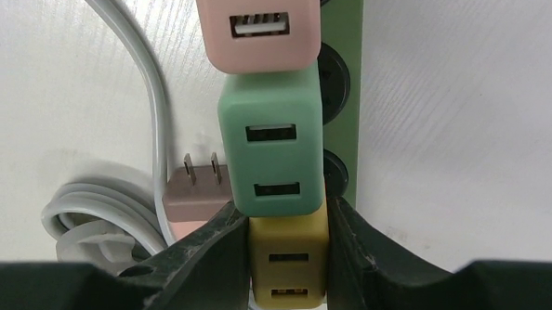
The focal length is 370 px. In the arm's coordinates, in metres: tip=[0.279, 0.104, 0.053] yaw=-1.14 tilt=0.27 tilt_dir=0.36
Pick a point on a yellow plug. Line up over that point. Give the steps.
Yellow plug: at (287, 268)
Going straight down, the gripper lands at: (288, 199)
Offset right in the picture ≈ -0.001 m
Offset up in the picture ≈ 0.006 m, after correcting for the viewing angle (in raw pixels, the point is below the landing spot)
Picture right, in the arm's axes = (cos(yaw), sin(yaw)) = (cos(-1.14), sin(-1.14)) = (0.418, -0.909)
Picture up, in the arm's axes = (-sin(yaw), cos(yaw)) = (0.909, 0.418)
Move = offset right × picture right + offset up × picture up = -0.001 × (0.418, -0.909) + 0.006 × (0.909, 0.418) = (0.005, 0.003) m
Target = tip + move = (0.279, 0.104) + (0.005, 0.003) = (0.284, 0.107) m
Distance to move = √(0.005² + 0.003²) = 0.006 m
Lined up before moving (within 0.02 m)? 0.006 < 0.02, so yes
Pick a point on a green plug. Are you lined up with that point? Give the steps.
Green plug: at (272, 157)
Going straight down, the gripper lands at: (288, 199)
Offset right in the picture ≈ -0.005 m
Offset up in the picture ≈ 0.045 m
Picture right, in the arm's axes = (cos(yaw), sin(yaw)) = (cos(-1.14), sin(-1.14)) = (0.418, -0.909)
Picture up, in the arm's axes = (-sin(yaw), cos(yaw)) = (0.909, 0.418)
Move = offset right × picture right + offset up × picture up = -0.005 × (0.418, -0.909) + 0.045 × (0.909, 0.418) = (0.039, 0.023) m
Target = tip + move = (0.279, 0.104) + (0.039, 0.023) = (0.318, 0.127) m
Distance to move = √(0.039² + 0.023²) = 0.045 m
Lined up (within 0.02 m)? 0.045 ≥ 0.02, so no
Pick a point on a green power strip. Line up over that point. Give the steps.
Green power strip: at (342, 45)
Going straight down, the gripper lands at: (288, 199)
Offset right in the picture ≈ 0.019 m
Offset up in the picture ≈ 0.058 m
Picture right, in the arm's axes = (cos(yaw), sin(yaw)) = (cos(-1.14), sin(-1.14)) = (0.418, -0.909)
Picture up, in the arm's axes = (-sin(yaw), cos(yaw)) = (0.909, 0.418)
Move = offset right × picture right + offset up × picture up = 0.019 × (0.418, -0.909) + 0.058 × (0.909, 0.418) = (0.061, 0.007) m
Target = tip + move = (0.279, 0.104) + (0.061, 0.007) = (0.340, 0.111) m
Distance to move = √(0.061² + 0.007²) = 0.061 m
Lined up before moving (within 0.02 m)? 0.061 ≥ 0.02, so no
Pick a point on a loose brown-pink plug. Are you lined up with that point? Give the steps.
Loose brown-pink plug: at (195, 193)
Going straight down, the gripper lands at: (288, 199)
Offset right in the picture ≈ -0.045 m
Offset up in the picture ≈ -0.014 m
Picture right, in the arm's axes = (cos(yaw), sin(yaw)) = (cos(-1.14), sin(-1.14)) = (0.418, -0.909)
Picture up, in the arm's axes = (-sin(yaw), cos(yaw)) = (0.909, 0.418)
Move = offset right × picture right + offset up × picture up = -0.045 × (0.418, -0.909) + (-0.014) × (0.909, 0.418) = (-0.032, 0.035) m
Target = tip + move = (0.279, 0.104) + (-0.032, 0.035) = (0.247, 0.139) m
Distance to move = √((-0.032)² + 0.035²) = 0.047 m
Lined up (within 0.02 m)? 0.047 ≥ 0.02, so no
